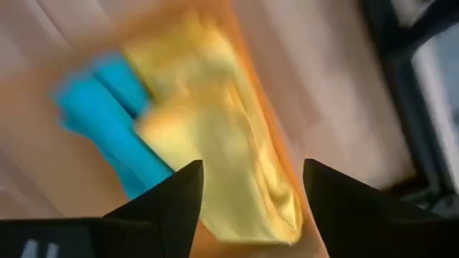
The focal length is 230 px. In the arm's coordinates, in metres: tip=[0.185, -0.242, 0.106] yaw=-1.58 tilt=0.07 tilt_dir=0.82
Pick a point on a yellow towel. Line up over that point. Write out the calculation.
Yellow towel: at (204, 125)
Going straight down, the gripper lands at: (252, 118)
Gap right in the picture ≈ -0.038 m
Gap up in the picture ≈ -0.002 m
Picture right, in the arm's axes = (cos(yaw), sin(yaw)) = (cos(-1.58), sin(-1.58)) = (-0.009, -1.000)
Picture up, in the arm's axes = (-sin(yaw), cos(yaw)) = (1.000, -0.009)
Move = gap right × picture right + gap up × picture up = -0.038 × (-0.009, -1.000) + (-0.002) × (1.000, -0.009) = (-0.002, 0.038) m
Target = tip + move = (0.185, -0.242) + (-0.002, 0.038) = (0.183, -0.204) m
Distance to move = √((-0.002)² + 0.038²) = 0.038 m
Lined up already (within 0.02 m)? 0.038 ≥ 0.02, so no
